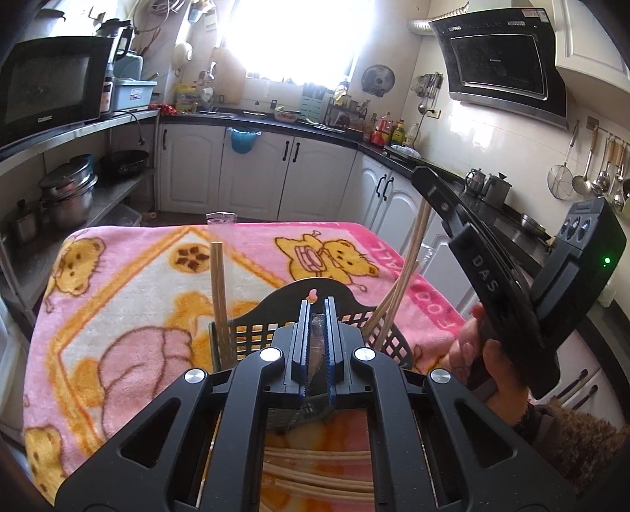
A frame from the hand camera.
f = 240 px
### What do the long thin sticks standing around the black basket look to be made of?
Wood or bamboo

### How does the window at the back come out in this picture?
Overexposed, glowing white

### what depth is point [278, 205] at
I need it in metres.
about 1.57 m

### How far away does point [191, 217] sit from the point where this was shot in metres?
about 1.47 m

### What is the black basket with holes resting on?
A pink patterned blanket

### Does the pink bear-print blanket at [129, 283] appear closer to the camera than point [395, 87] in this picture?
yep

### nearer the camera? point [445, 163] or point [398, 228]
point [398, 228]

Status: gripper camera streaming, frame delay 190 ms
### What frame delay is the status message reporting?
The status message reports a frame delay of 190 ms.

